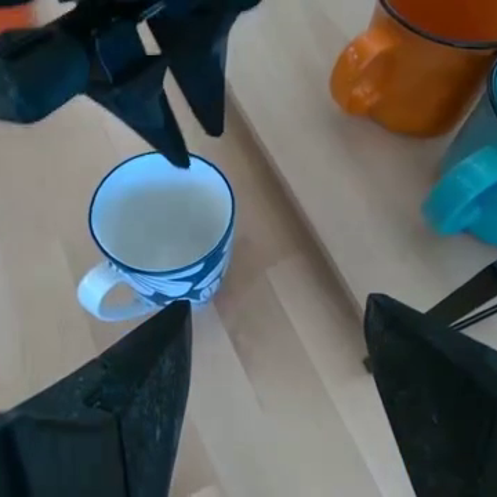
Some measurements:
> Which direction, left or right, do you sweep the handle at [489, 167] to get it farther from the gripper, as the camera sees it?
right
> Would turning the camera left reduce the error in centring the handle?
no
